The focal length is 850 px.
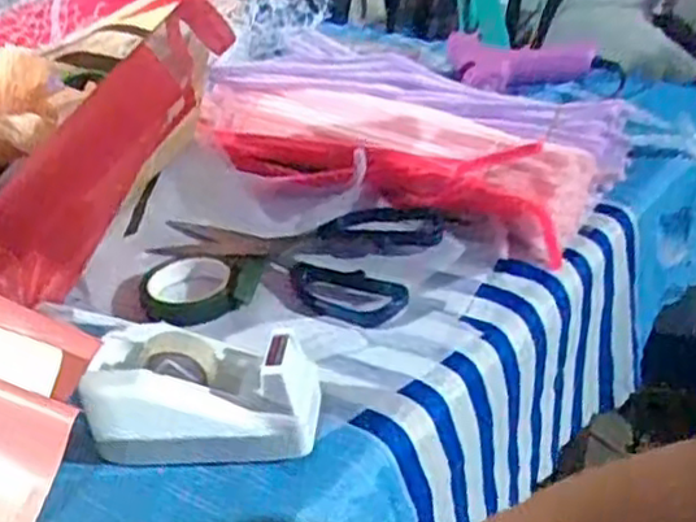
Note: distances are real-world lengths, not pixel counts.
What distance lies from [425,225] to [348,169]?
6.6cm

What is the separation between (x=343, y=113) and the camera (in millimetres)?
604

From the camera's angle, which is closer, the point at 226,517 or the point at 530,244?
the point at 226,517

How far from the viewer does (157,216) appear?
55.7 centimetres

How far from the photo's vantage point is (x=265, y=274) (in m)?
0.496

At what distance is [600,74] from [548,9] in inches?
32.38

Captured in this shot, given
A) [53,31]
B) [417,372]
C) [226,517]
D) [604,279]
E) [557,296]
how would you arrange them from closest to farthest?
[226,517] < [417,372] < [557,296] < [604,279] < [53,31]

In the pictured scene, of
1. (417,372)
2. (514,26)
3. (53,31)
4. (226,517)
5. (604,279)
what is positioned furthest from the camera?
(514,26)

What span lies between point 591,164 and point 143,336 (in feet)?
0.960

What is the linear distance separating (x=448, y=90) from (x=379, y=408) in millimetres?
288

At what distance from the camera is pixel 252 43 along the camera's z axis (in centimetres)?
71.8

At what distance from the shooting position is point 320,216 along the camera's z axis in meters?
0.537

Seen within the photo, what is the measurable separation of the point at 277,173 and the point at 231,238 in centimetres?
6.6

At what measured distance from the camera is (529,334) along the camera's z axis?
459 millimetres

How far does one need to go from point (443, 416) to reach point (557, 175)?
17.6cm

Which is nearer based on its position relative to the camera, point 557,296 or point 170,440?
point 170,440

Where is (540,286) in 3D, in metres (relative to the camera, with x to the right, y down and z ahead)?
(0.107, 0.015, 0.482)

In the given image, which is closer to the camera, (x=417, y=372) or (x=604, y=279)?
(x=417, y=372)

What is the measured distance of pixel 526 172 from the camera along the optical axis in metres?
0.508

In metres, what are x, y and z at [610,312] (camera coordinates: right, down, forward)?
(0.169, 0.035, 0.561)

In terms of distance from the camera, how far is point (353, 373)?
1.368ft

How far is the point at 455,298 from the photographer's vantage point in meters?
0.468

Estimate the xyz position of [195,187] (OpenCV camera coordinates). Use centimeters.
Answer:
(-10.3, -4.8, 57.3)
